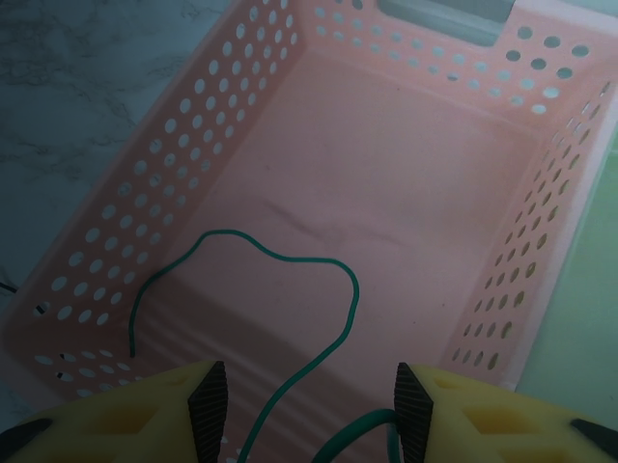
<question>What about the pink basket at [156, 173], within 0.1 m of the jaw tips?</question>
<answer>No</answer>
